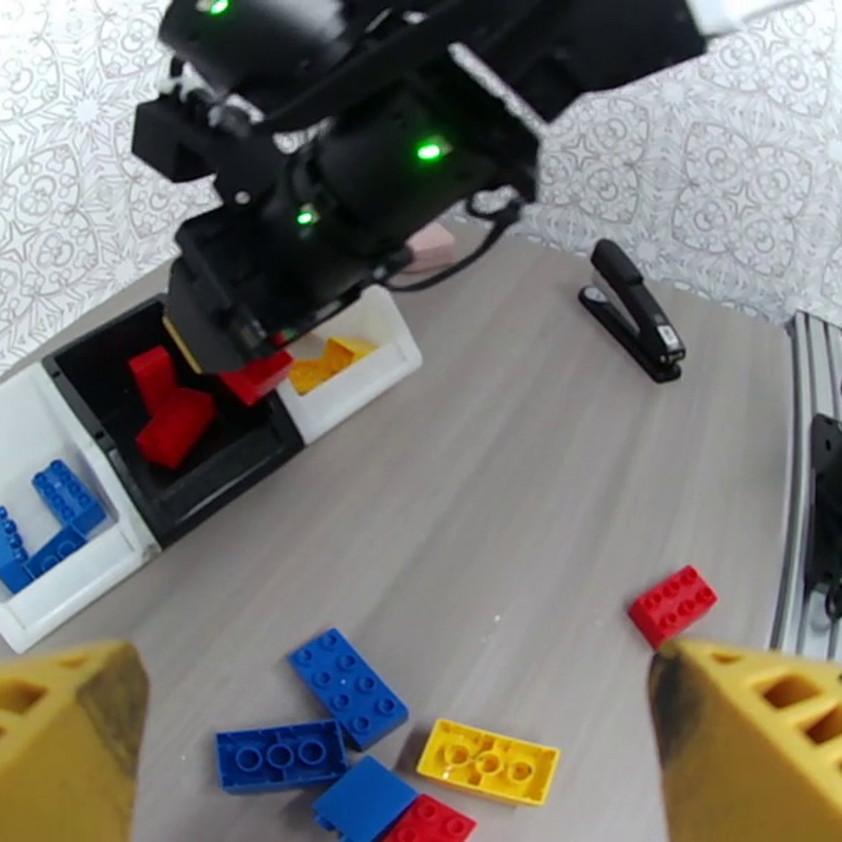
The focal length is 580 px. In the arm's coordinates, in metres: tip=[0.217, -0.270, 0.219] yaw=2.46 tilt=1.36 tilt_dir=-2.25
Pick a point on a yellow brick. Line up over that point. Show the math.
Yellow brick: pixel (506, 770)
Where the gripper would land: (399, 823)
Offset right in the picture ≈ 0.052 m
Offset up in the picture ≈ 0.027 m
Picture right, in the arm's axes = (cos(yaw), sin(yaw)) = (cos(2.46), sin(2.46)) = (-0.777, 0.630)
Picture up, in the arm's axes = (-sin(yaw), cos(yaw)) = (-0.630, -0.777)
Move = offset right × picture right + offset up × picture up = 0.052 × (-0.777, 0.630) + 0.027 × (-0.630, -0.777) = (-0.057, 0.012) m
New position = tip + move = (0.217, -0.270) + (-0.057, 0.012) = (0.160, -0.258) m
Distance to move = √((-0.057)² + 0.012²) = 0.058 m
Lined up to begin with (within 0.02 m)? 0.058 ≥ 0.02, so no
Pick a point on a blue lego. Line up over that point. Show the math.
Blue lego: pixel (349, 688)
Where the gripper would land: (399, 823)
Offset right in the picture ≈ -0.024 m
Offset up in the picture ≈ 0.076 m
Picture right, in the arm's axes = (cos(yaw), sin(yaw)) = (cos(2.46), sin(2.46)) = (-0.777, 0.630)
Picture up, in the arm's axes = (-sin(yaw), cos(yaw)) = (-0.630, -0.777)
Move = offset right × picture right + offset up × picture up = -0.024 × (-0.777, 0.630) + 0.076 × (-0.630, -0.777) = (-0.029, -0.074) m
New position = tip + move = (0.217, -0.270) + (-0.029, -0.074) = (0.188, -0.344) m
Distance to move = √((-0.029)² + (-0.074)²) = 0.079 m
Lined up to begin with (within 0.02 m)? 0.079 ≥ 0.02, so no
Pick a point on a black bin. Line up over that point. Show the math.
Black bin: pixel (248, 442)
Where the gripper would land: (399, 823)
Offset right in the picture ≈ -0.092 m
Offset up in the picture ≈ 0.228 m
Picture right, in the arm's axes = (cos(yaw), sin(yaw)) = (cos(2.46), sin(2.46)) = (-0.777, 0.630)
Picture up, in the arm's axes = (-sin(yaw), cos(yaw)) = (-0.630, -0.777)
Move = offset right × picture right + offset up × picture up = -0.092 × (-0.777, 0.630) + 0.228 × (-0.630, -0.777) = (-0.072, -0.235) m
New position = tip + move = (0.217, -0.270) + (-0.072, -0.235) = (0.145, -0.505) m
Distance to move = √((-0.072)² + (-0.235)²) = 0.246 m
Lined up to begin with (within 0.02 m)? 0.246 ≥ 0.02, so no
